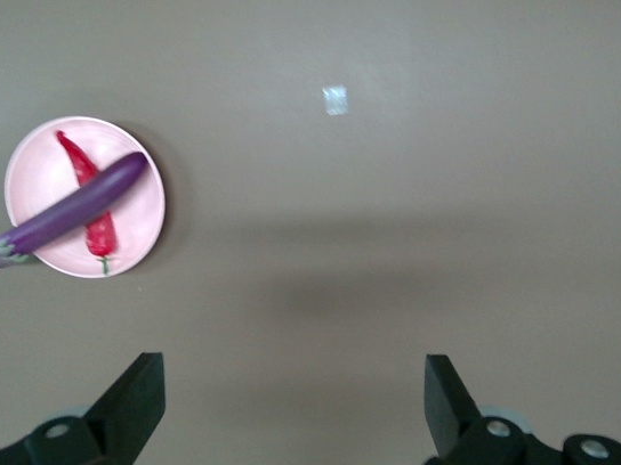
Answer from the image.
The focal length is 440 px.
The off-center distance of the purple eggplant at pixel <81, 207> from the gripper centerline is 10.8 in to the left.
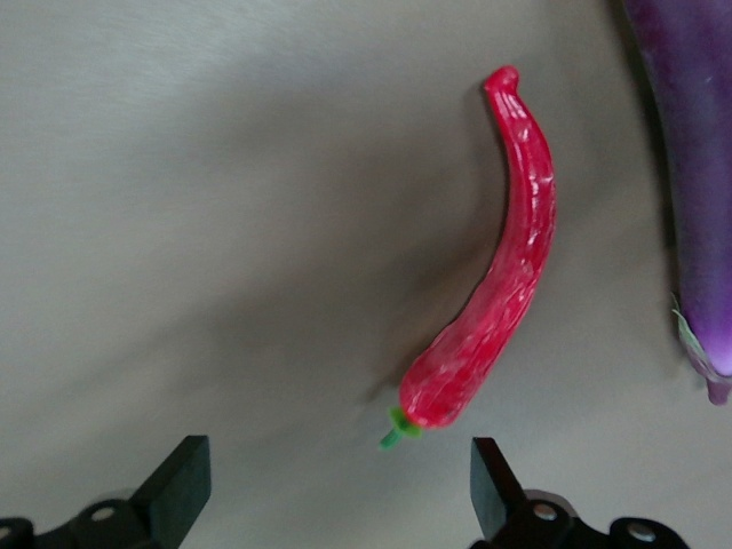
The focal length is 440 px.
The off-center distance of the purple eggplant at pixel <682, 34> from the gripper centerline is 4.6 in to the right.
